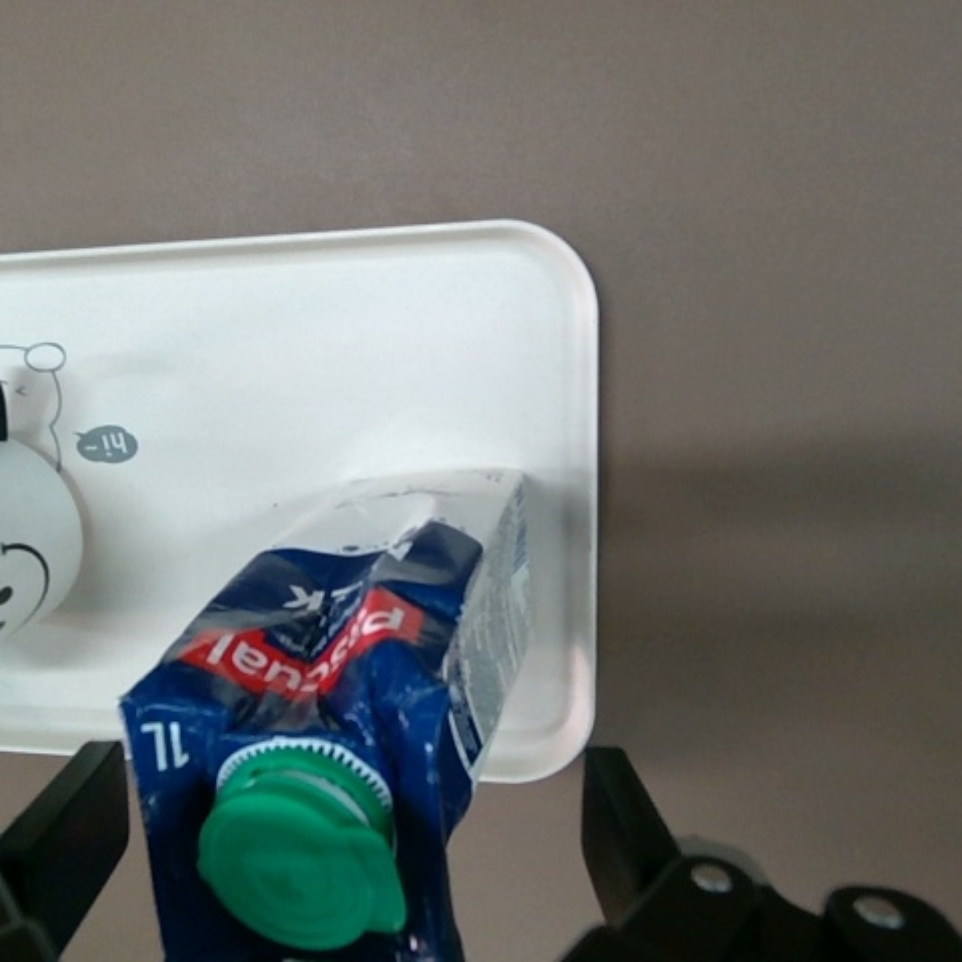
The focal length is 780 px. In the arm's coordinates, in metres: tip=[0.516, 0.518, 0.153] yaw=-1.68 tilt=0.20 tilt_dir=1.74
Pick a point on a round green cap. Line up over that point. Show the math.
Round green cap: pixel (295, 836)
Going straight down, the gripper lands at: (362, 766)
Gap right in the picture ≈ 0.001 m
Gap up in the picture ≈ 0.013 m (measured in the arm's xy plane; from this camera angle, the point appears below the landing spot)
Picture right, in the arm's axes = (cos(yaw), sin(yaw)) = (cos(-1.68), sin(-1.68)) = (-0.109, -0.994)
Picture up, in the arm's axes = (-sin(yaw), cos(yaw)) = (0.994, -0.109)
Move = gap right * picture right + gap up * picture up = 0.001 * (-0.109, -0.994) + 0.013 * (0.994, -0.109) = (0.013, -0.002) m
Goal = tip + move = (0.516, 0.518) + (0.013, -0.002) = (0.529, 0.516) m
Distance to move = sqrt(0.013^2 + (-0.002)^2) = 0.013 m
Already lined up (within 0.02 m)? 0.013 < 0.02, so yes
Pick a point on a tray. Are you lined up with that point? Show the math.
Tray: pixel (201, 381)
Going straight down, the gripper lands at: (362, 766)
Gap right in the picture ≈ -0.103 m
Gap up in the picture ≈ 0.075 m
Picture right, in the arm's axes = (cos(yaw), sin(yaw)) = (cos(-1.68), sin(-1.68)) = (-0.109, -0.994)
Picture up, in the arm's axes = (-sin(yaw), cos(yaw)) = (0.994, -0.109)
Move = gap right * picture right + gap up * picture up = -0.103 * (-0.109, -0.994) + 0.075 * (0.994, -0.109) = (0.086, 0.094) m
Goal = tip + move = (0.516, 0.518) + (0.086, 0.094) = (0.602, 0.612) m
Distance to move = sqrt(0.086^2 + 0.094^2) = 0.127 m
Lined up (within 0.02 m)? 0.127 >= 0.02, so no
